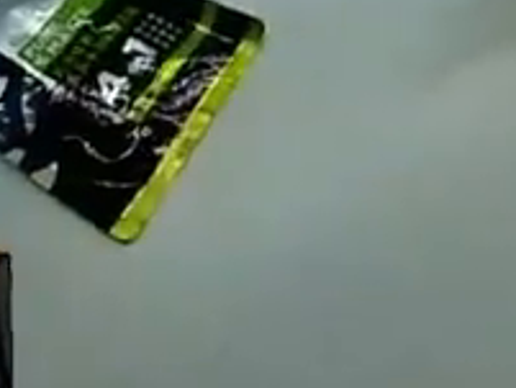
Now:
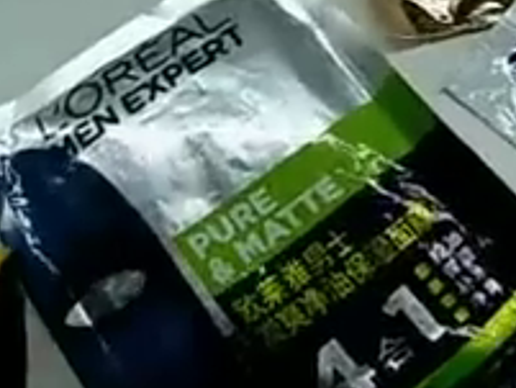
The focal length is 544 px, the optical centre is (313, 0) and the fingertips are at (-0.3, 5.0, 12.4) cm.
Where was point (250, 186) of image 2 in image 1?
[47, 22]
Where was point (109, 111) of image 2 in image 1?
out of view
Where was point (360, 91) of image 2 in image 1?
out of view
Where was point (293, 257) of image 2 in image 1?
[75, 43]
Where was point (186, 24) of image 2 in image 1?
out of view
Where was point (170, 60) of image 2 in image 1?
out of view
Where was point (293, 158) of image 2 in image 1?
[63, 5]
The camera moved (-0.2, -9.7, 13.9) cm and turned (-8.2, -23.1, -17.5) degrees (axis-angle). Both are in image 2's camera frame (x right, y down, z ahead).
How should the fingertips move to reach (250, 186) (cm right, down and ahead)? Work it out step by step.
Match in image 1: (47, 22)
Lens distortion: noticeable, but triangulation still works here
With the camera's turn undone = (47, 22) rotated by (8.2, 23.1, 17.5) degrees = (297, -97)
Parallax in y = -97 - 186 = -283 px
Pixels from centre = -97 - 0 = -97 px
Depth = (focal length * move down - pixels from centre * move ahead) / parallax = (544 * (-9.7) - (-97) * 13.9) / (-283) = (-5276.8 - (-1348.3)) / (-283) = -3928.5 / (-283) = 13.9 cm
Right of the camera: about -1.7 cm
Down from the camera: about 5.0 cm
From the fingertips = (right, down, depth) - fingertips = (-1.7, 5.0, 13.9) - (-0.3, 5.0, 12.4) = (-1.4, 0.0, 1.5) cm
Between the fingers? maybe
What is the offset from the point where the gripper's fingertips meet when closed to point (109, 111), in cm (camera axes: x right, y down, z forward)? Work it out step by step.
Match in image 1: out of view, so can't triangulate
Depth: about 14.4 cm
Right of the camera: about -5.8 cm
Down from the camera: about 3.1 cm
From the fingertips = (right, down, depth) - fingertips = (-5.8, 3.1, 14.4) - (-0.3, 5.0, 12.4) = (-5.5, -1.9, 2.0) cm
Between the fingers? no
